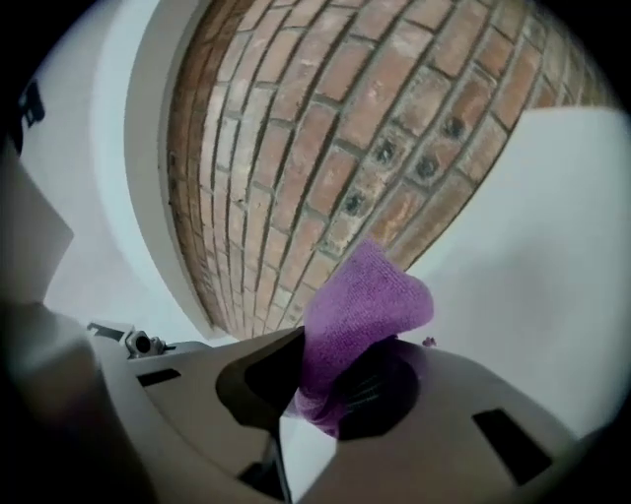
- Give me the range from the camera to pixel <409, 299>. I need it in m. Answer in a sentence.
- I'd estimate 0.059 metres.
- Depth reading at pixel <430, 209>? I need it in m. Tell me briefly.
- Depth: 0.200 metres.
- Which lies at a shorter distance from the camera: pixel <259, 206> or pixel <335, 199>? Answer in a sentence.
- Pixel <335, 199> is nearer.
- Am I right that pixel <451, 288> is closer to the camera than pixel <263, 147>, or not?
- Yes.
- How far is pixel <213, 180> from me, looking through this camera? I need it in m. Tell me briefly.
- Estimated at 0.290 metres.
